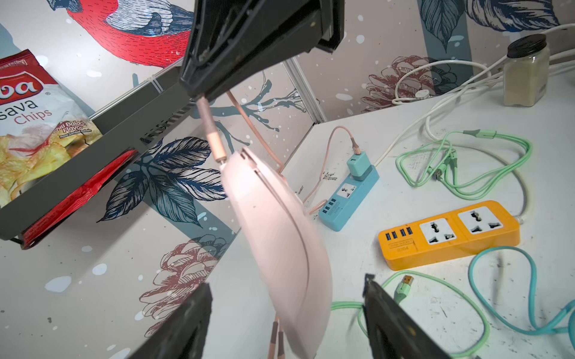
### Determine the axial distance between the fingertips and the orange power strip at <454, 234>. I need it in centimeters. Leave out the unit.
14.5

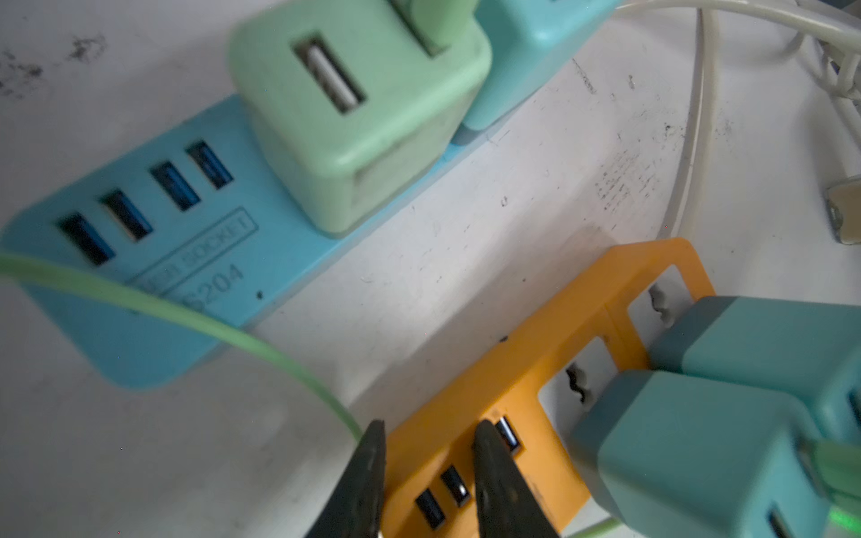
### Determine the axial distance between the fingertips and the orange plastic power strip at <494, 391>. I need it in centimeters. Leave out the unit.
1.1

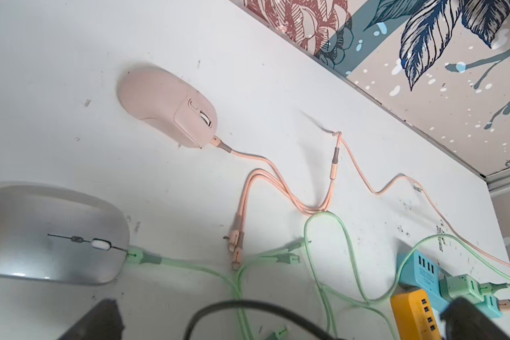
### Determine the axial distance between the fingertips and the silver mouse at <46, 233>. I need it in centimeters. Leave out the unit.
12.9

